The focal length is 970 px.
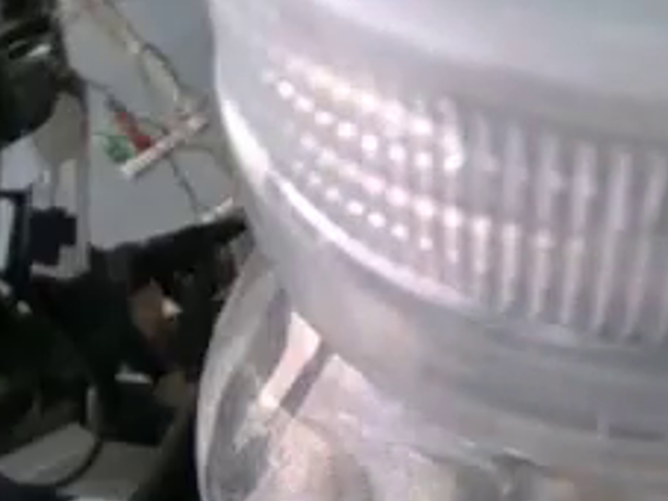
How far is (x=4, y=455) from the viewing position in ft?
2.474

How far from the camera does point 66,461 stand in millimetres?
758

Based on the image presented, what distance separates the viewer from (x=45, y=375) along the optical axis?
0.752 metres

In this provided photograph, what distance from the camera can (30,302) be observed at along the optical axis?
2.495ft

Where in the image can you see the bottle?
[604, 269]

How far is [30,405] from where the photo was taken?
753 mm
